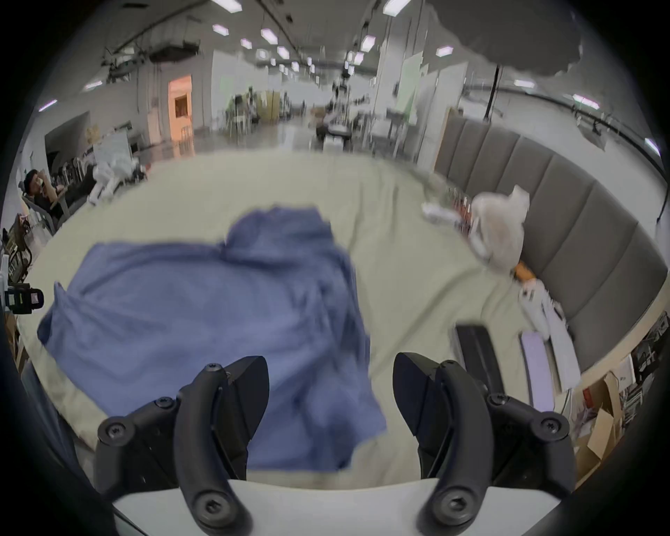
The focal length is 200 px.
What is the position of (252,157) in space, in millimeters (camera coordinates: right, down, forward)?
(-360, -481, 727)

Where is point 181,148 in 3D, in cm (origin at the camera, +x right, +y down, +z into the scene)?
(-379.2, -295.1, 331.6)

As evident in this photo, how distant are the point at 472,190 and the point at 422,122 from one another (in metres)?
3.025

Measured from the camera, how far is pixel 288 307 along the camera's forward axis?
0.784 ft

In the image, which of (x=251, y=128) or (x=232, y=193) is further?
(x=251, y=128)

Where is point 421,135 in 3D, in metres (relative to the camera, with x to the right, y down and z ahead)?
(1.445, -2.241, 2.669)

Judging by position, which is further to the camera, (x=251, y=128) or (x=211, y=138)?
(x=251, y=128)

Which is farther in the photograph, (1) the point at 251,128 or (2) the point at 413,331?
(1) the point at 251,128

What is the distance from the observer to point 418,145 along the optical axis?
9.217ft

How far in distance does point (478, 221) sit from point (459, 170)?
1.564 ft

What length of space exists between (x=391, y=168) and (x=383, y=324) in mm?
780

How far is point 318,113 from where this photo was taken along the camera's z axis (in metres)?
5.110

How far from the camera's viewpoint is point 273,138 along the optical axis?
11.763 feet

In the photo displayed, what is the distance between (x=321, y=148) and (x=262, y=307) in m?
3.577

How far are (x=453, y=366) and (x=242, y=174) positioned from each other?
71.3cm

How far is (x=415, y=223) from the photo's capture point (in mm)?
456

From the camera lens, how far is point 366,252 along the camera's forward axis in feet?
1.154

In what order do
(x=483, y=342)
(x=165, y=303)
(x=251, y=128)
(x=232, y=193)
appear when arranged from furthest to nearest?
(x=251, y=128) > (x=232, y=193) > (x=483, y=342) > (x=165, y=303)

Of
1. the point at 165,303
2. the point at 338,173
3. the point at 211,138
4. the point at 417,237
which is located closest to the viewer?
the point at 165,303

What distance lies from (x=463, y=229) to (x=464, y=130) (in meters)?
0.577

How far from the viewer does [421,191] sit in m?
0.621

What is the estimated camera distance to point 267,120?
5177 mm

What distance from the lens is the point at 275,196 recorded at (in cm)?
46.3
